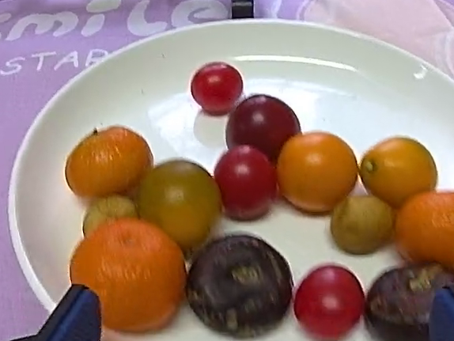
On a mirror-reversed display of this view, which side of the dark wrinkled fruit at [238, 278] would the red tomato at [331, 295] show up on, right or left?
Answer:
Left
Is pulling the red tomato at [331, 295] to the right in the photo a way to move it away from the dark wrinkled fruit at [238, 278]?
Answer:
Yes
